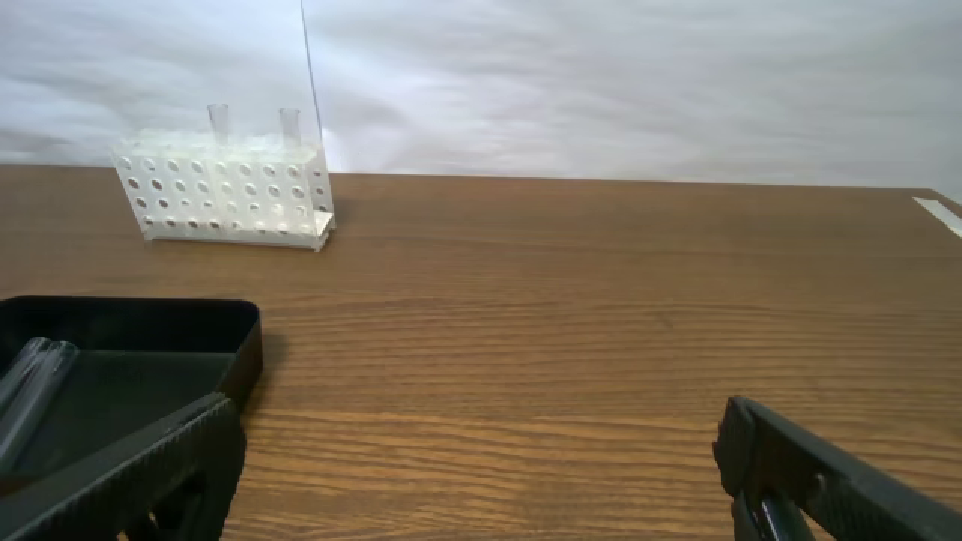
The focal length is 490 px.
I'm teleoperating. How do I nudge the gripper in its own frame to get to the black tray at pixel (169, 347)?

0.222 m left, then 0.135 m down, then 0.202 m forward

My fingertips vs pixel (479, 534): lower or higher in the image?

higher

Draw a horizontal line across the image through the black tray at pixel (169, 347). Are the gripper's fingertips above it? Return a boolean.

false

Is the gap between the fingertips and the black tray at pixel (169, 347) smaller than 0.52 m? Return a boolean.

true

